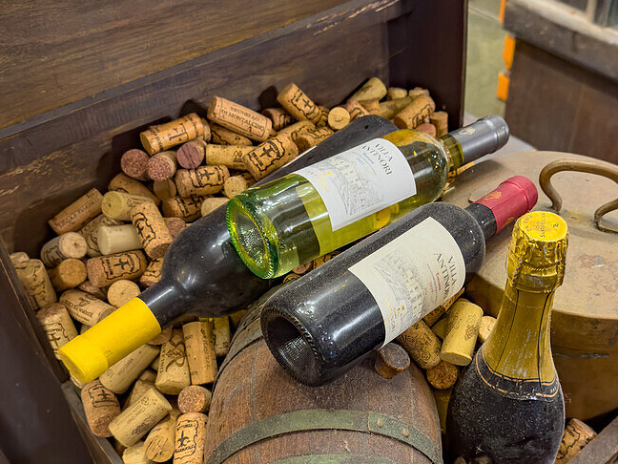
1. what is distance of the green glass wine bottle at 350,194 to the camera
0.843 m
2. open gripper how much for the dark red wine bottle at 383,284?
0.081 m
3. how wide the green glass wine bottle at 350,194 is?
0.080 m
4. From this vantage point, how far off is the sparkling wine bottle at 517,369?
0.838 m
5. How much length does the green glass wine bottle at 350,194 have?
0.279 m
